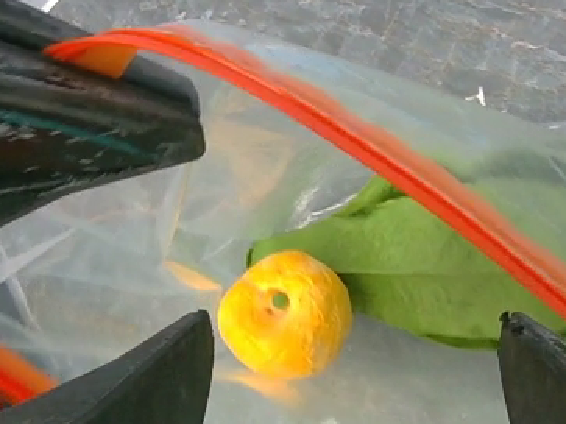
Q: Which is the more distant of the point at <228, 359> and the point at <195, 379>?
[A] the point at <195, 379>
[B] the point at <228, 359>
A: B
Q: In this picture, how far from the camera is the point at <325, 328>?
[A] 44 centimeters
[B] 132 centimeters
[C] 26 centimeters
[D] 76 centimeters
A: C
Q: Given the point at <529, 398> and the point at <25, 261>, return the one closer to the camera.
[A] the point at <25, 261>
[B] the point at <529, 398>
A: B
